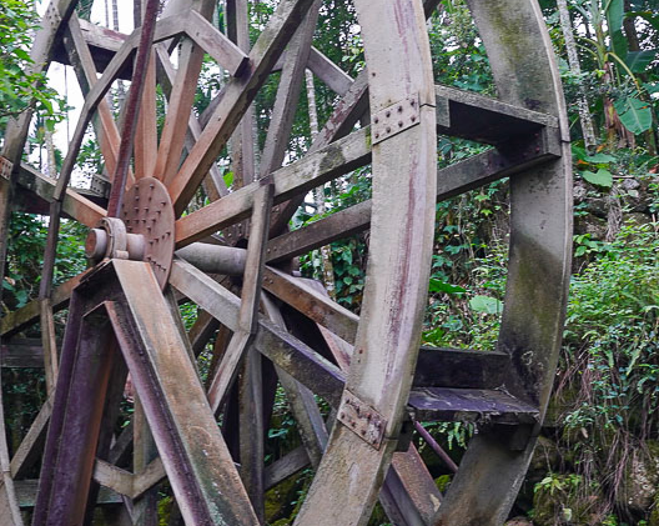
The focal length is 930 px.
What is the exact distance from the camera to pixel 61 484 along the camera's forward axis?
3.86m

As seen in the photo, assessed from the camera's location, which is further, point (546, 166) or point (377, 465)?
point (546, 166)

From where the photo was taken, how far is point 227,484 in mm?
3336

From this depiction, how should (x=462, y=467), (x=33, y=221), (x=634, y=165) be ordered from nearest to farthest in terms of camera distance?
(x=462, y=467)
(x=33, y=221)
(x=634, y=165)

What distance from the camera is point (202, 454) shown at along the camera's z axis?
3.38 m

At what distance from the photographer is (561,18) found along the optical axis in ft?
35.5

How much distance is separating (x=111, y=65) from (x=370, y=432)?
280cm

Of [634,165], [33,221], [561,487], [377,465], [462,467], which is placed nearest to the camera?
[377,465]

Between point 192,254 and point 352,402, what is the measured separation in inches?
58.5

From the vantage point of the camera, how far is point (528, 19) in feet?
14.0

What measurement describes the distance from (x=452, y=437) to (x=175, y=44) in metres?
3.03

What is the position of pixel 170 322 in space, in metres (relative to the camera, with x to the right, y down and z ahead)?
(-0.66, 0.25, 3.81)

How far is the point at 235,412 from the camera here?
5281mm

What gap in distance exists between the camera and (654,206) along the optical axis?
7095 millimetres

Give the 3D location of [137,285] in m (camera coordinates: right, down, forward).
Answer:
(-0.80, 0.09, 3.87)

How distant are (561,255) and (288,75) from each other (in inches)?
61.8

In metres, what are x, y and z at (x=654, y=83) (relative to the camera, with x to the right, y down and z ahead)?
(4.18, -2.32, 12.27)

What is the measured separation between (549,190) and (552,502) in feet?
6.61

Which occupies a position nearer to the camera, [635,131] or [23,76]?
[23,76]

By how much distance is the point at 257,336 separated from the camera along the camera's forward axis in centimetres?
395

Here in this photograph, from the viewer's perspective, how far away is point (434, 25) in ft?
37.6

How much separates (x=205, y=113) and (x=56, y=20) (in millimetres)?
1443

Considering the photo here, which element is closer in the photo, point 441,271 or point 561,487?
point 561,487
